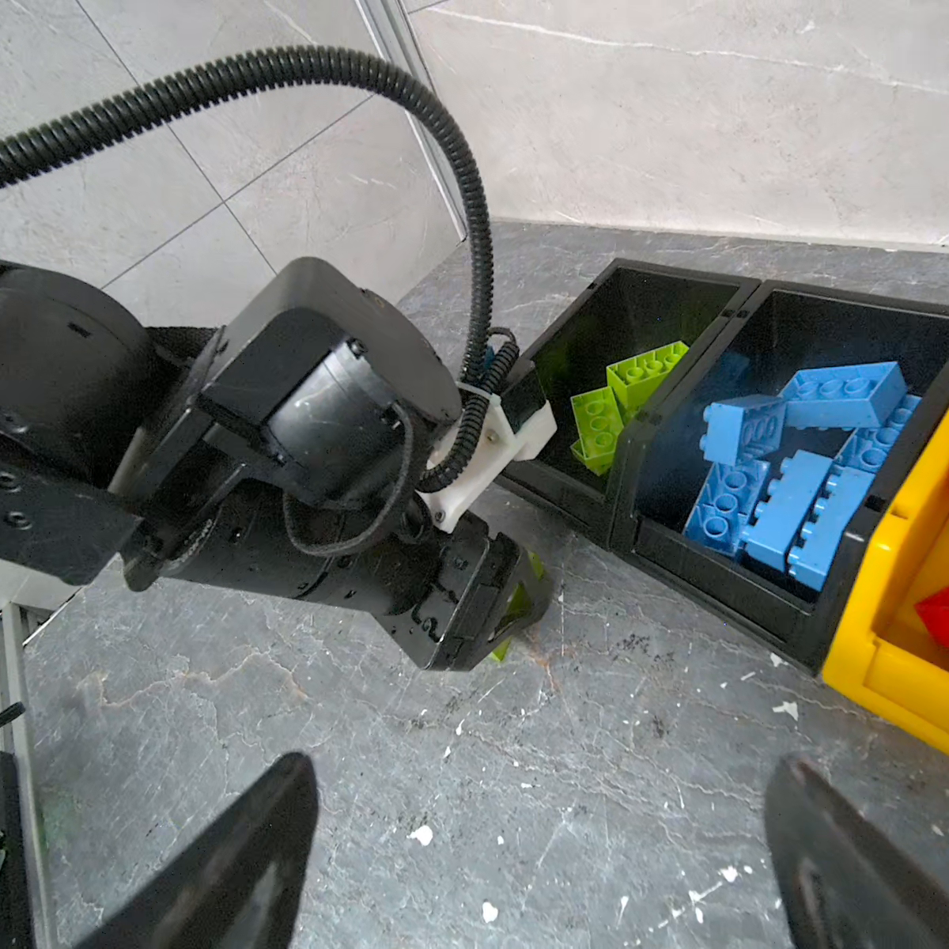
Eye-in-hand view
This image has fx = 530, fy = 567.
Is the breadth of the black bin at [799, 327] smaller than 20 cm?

yes

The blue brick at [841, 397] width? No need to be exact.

4 cm

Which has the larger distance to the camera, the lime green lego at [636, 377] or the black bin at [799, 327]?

the lime green lego

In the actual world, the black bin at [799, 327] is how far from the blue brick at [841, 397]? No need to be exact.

5 cm

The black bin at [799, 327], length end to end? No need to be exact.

18 cm

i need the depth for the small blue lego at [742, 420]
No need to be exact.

29 cm

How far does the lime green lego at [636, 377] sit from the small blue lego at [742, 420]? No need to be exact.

11 cm

